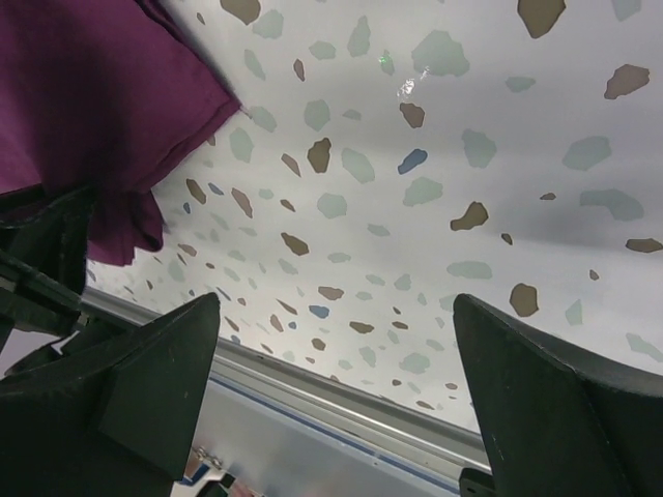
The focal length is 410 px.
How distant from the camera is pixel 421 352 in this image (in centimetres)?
24.7

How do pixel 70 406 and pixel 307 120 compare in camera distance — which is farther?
pixel 307 120

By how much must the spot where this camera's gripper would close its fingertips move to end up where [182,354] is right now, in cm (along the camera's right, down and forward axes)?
(-4.2, 1.0, -3.6)

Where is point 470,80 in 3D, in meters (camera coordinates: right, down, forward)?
(0.044, -0.059, 0.136)

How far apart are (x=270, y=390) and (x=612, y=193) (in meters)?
0.365

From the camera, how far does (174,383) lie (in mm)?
108

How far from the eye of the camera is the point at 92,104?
0.738 feet

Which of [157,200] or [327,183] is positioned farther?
[157,200]

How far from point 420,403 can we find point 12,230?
265 mm

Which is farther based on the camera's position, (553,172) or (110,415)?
(553,172)

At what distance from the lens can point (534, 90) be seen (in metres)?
0.129

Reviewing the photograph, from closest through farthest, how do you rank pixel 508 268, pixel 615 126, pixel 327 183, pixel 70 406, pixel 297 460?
pixel 70 406 < pixel 615 126 < pixel 508 268 < pixel 327 183 < pixel 297 460

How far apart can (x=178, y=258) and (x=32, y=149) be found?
0.130m

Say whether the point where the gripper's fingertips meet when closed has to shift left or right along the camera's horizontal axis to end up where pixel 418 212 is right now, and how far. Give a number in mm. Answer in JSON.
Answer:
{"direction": "right", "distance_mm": 36}

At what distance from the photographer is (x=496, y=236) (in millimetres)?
169

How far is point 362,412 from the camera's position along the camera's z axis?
1.121 feet

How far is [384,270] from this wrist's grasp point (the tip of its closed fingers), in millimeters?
74

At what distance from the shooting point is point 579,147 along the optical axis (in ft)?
0.433

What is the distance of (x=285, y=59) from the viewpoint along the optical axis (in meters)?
0.168

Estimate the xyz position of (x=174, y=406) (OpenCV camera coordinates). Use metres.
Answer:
(-0.044, 0.041, 0.109)

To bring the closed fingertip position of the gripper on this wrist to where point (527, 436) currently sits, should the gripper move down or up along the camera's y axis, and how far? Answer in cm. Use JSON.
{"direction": "down", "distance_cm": 2.4}

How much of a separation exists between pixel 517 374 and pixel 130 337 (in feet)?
0.310

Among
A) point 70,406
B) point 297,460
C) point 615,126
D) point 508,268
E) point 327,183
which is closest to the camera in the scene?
point 70,406

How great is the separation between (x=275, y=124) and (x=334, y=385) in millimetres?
227

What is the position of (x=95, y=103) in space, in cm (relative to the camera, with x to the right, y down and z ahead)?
(-13.6, -8.5, 22.5)

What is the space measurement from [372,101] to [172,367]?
11.9cm

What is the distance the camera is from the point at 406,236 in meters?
0.195
